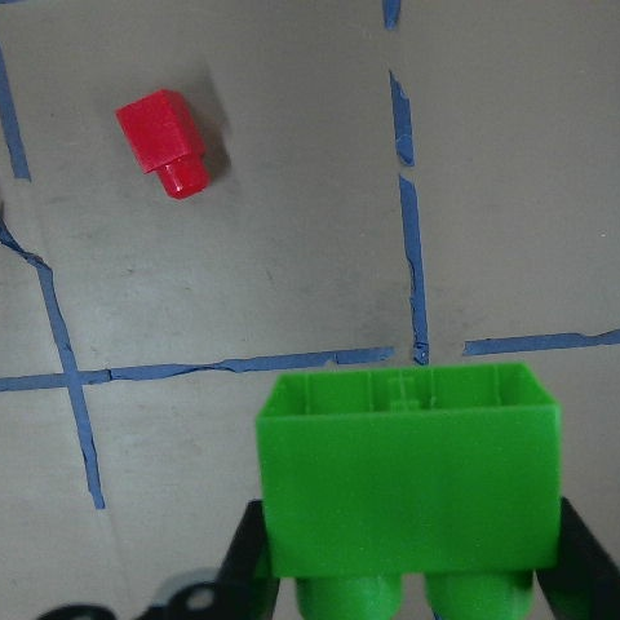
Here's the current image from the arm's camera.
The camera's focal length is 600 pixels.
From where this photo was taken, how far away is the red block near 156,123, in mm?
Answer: Its depth is about 330 millimeters.
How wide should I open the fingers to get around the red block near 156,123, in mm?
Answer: Maybe 39 millimeters.
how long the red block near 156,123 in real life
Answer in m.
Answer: I'd put the red block near 156,123 at 0.06 meters.
